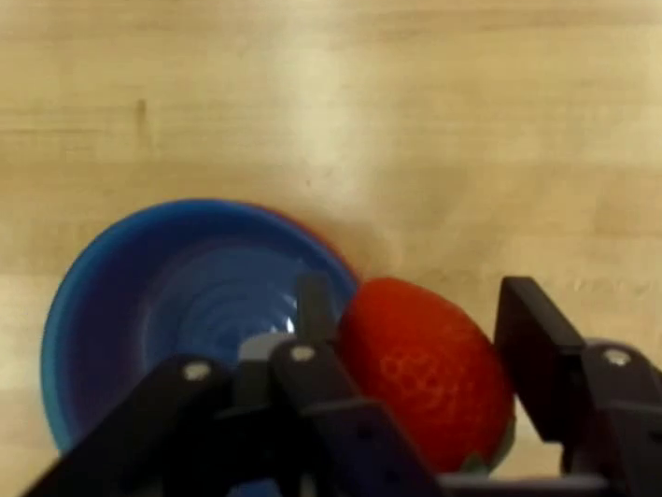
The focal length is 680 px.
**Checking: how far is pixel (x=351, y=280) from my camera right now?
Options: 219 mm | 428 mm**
219 mm

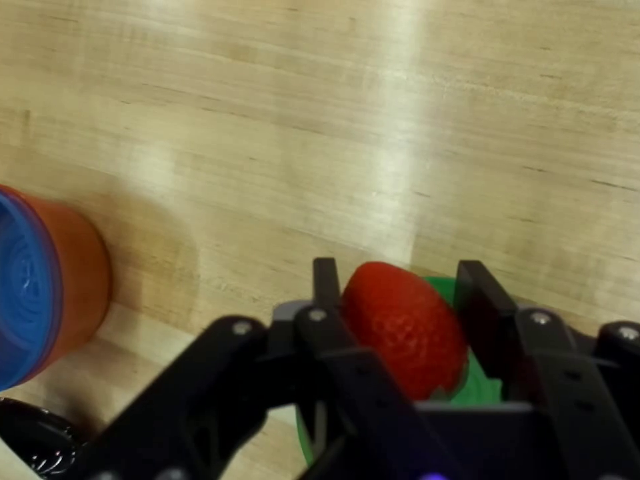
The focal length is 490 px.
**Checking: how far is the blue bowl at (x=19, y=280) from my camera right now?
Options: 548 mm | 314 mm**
314 mm

